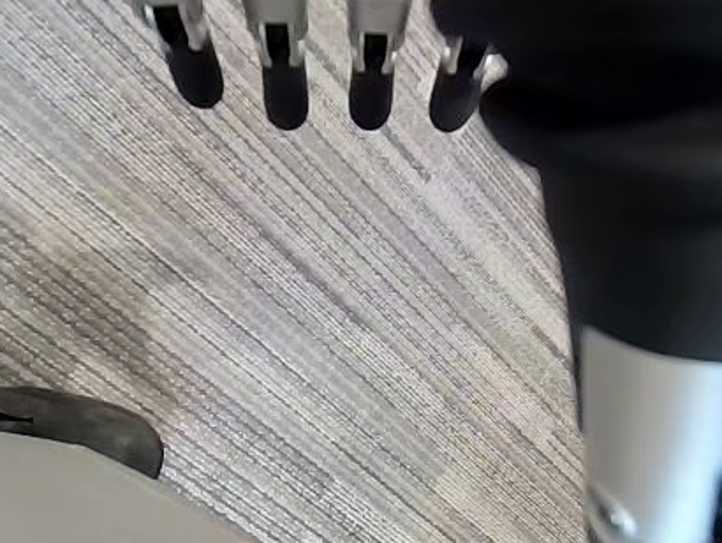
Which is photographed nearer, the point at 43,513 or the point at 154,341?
the point at 43,513

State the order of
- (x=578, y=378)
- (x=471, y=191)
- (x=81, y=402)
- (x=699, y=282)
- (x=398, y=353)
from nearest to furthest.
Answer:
(x=699, y=282) → (x=578, y=378) → (x=81, y=402) → (x=398, y=353) → (x=471, y=191)

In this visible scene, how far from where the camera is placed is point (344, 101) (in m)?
0.541

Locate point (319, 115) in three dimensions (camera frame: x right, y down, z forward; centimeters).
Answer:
(-3.9, -14.6, 52.4)

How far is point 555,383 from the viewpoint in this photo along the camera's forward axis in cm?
62.6

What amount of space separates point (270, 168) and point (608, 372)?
43.8 centimetres

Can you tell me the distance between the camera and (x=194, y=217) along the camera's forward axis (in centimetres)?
44.7

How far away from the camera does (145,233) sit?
42.6 centimetres

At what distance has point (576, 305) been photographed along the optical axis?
0.079m

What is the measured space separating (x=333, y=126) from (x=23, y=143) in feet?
0.852

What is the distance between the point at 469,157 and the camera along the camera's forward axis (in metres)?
0.615

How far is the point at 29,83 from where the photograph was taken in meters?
0.405

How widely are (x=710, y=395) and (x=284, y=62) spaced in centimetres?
13.1

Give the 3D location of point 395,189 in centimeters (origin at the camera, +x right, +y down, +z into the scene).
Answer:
(3.4, -8.1, 55.4)

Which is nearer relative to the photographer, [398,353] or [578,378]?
[578,378]

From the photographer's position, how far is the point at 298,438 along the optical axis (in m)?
0.460

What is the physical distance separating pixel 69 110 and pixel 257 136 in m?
0.148

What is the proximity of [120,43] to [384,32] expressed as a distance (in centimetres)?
36.9

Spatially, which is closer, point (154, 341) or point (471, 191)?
point (154, 341)

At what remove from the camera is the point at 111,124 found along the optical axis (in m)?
0.428

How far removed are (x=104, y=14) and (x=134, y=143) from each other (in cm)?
10.3

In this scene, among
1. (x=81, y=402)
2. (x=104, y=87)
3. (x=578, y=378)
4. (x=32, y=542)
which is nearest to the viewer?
(x=578, y=378)

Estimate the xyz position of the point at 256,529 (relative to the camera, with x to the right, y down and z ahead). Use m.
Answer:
(-0.085, 0.208, 0.432)
